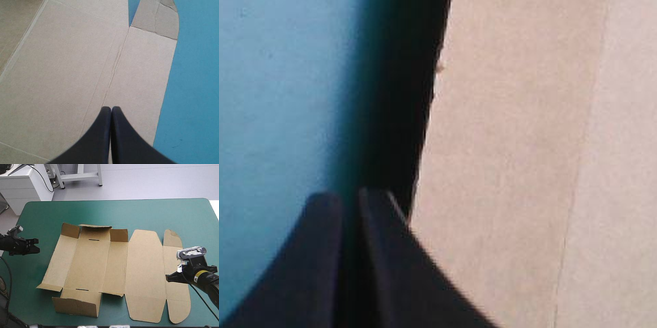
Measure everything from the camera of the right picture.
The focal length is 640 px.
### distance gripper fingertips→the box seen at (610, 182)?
roughly 19.2 centimeters

